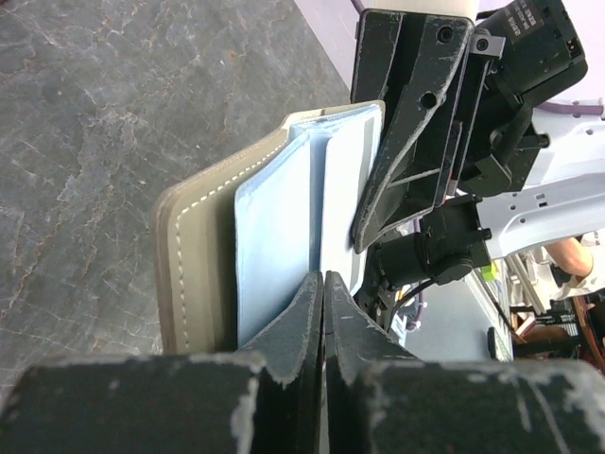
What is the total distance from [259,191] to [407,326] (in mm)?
487

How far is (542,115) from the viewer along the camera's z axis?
0.322 meters

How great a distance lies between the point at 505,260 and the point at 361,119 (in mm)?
1266

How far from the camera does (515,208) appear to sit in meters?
0.428

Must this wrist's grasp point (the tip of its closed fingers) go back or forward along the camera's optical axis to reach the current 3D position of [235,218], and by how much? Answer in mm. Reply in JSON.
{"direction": "back", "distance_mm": 41}

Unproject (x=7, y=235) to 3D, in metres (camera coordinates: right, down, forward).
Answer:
(-0.157, 0.005, 0.226)

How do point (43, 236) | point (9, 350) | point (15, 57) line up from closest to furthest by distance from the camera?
point (9, 350) < point (43, 236) < point (15, 57)

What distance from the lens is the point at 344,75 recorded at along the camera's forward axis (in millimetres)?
696

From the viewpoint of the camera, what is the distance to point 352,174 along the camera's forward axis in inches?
6.58

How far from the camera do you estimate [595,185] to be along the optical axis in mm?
393

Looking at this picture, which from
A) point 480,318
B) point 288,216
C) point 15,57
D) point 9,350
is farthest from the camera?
point 480,318

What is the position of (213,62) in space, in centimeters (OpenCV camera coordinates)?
(-8.9, -16.5, 41.7)

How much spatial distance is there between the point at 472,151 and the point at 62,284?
288 mm

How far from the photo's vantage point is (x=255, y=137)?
1.410 feet

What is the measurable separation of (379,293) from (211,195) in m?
0.423

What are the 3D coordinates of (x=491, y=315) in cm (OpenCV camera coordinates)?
(42.0, 19.7, 88.1)

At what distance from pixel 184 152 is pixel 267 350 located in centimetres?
29.3

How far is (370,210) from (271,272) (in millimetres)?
73

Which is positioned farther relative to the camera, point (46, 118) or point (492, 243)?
point (492, 243)

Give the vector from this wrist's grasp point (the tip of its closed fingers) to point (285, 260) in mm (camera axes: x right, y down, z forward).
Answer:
(-13, -8, -14)

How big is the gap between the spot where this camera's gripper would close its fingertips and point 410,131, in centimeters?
8.8

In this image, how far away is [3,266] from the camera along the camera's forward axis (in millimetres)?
220

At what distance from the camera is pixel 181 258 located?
9.7cm

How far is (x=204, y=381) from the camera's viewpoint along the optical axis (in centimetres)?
3.4

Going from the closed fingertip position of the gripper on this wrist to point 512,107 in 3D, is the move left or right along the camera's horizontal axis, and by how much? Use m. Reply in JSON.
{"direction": "right", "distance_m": 0.142}

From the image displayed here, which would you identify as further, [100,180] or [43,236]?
[100,180]

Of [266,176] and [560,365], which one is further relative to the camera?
[266,176]
